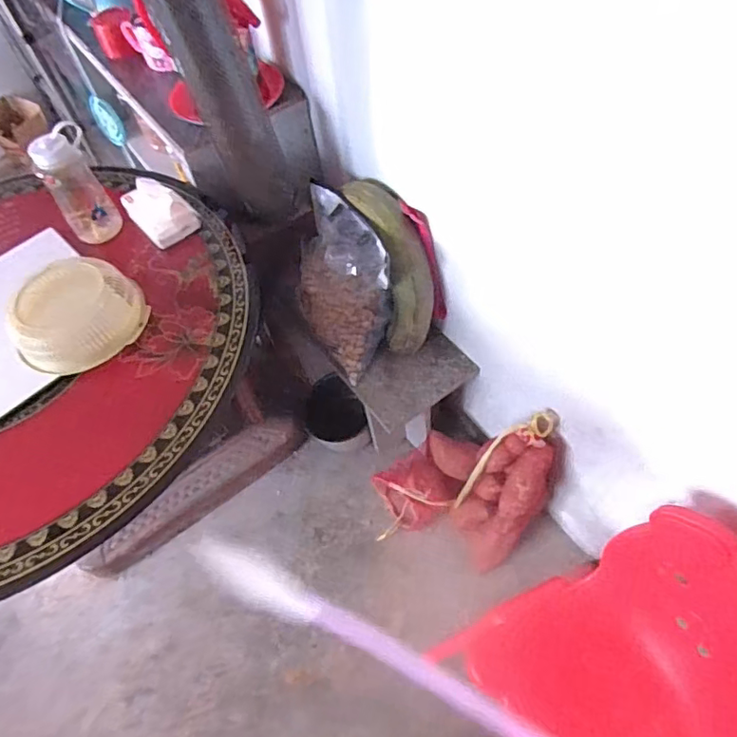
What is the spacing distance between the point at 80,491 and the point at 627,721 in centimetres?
97.3

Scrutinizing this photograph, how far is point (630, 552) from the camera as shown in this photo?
882mm

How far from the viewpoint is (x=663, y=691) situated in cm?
83.8

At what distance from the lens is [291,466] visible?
1478mm

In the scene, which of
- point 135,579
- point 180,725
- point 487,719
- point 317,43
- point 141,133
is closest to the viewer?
point 487,719

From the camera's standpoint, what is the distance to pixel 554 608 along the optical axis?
3.040ft

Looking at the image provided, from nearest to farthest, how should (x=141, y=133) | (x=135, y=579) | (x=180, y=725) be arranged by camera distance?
(x=180, y=725), (x=135, y=579), (x=141, y=133)

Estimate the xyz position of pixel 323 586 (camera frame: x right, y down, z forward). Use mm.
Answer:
(-107, 517, 1308)

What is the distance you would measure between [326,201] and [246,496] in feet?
2.563

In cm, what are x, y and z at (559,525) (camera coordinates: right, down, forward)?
(45.0, 36.9, 129.6)

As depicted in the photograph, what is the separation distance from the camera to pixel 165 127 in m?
1.299

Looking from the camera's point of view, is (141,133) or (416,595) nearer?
(416,595)

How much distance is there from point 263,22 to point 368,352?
0.750 meters

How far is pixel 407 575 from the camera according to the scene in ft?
4.217

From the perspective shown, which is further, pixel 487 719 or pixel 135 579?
pixel 135 579

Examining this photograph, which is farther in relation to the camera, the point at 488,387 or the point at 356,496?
the point at 356,496

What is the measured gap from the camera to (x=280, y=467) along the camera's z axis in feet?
4.853

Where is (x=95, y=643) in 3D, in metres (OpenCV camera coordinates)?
(-0.635, 0.639, 1.282)

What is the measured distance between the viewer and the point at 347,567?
1.326 meters

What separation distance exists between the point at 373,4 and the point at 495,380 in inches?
30.05

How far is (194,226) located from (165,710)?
39.99 inches

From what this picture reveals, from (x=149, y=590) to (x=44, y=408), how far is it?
0.621 meters

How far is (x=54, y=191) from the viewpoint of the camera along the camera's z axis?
101.3 centimetres
